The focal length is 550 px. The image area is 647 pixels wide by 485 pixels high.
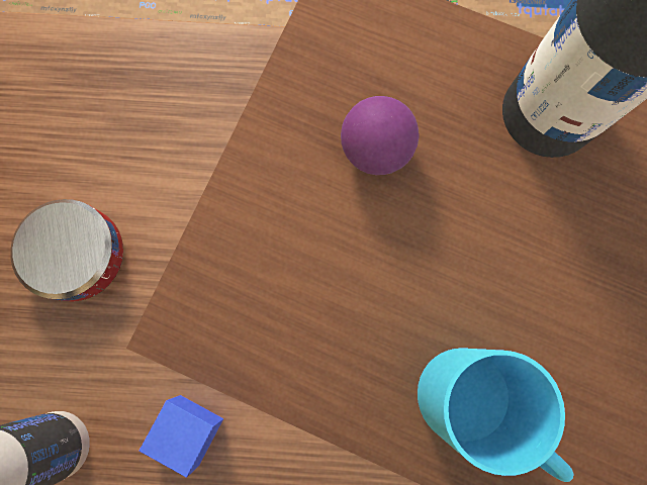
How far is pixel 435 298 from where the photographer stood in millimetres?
481

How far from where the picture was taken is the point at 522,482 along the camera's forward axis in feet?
1.49

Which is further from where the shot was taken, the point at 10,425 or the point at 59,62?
the point at 59,62

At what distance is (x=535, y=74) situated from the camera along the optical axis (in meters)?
0.43

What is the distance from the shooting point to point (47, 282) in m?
0.45

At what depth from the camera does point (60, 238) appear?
0.46 m

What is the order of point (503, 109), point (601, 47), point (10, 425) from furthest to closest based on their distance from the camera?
point (503, 109), point (10, 425), point (601, 47)

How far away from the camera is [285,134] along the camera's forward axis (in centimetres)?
50.8

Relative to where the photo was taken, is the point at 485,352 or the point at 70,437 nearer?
the point at 485,352

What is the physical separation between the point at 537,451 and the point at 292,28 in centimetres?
41.7

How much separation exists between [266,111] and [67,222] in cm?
20.0

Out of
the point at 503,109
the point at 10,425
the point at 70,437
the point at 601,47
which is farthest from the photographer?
the point at 503,109

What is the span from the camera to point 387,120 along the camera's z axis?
1.442ft

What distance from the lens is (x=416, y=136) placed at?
45.6cm

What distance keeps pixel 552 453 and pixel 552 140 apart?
25.4 centimetres

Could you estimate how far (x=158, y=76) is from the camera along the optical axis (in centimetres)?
52.0

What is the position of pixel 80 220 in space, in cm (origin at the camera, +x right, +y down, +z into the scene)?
(-20.3, -1.8, 46.0)

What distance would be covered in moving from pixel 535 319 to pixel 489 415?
0.09 m

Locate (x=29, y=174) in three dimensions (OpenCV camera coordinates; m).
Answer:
(-0.269, -0.063, 0.504)

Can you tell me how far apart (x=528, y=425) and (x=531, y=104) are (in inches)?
9.94

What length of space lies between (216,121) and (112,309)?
0.19 m

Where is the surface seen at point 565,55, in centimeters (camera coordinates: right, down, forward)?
(16.7, -12.9, 38.0)
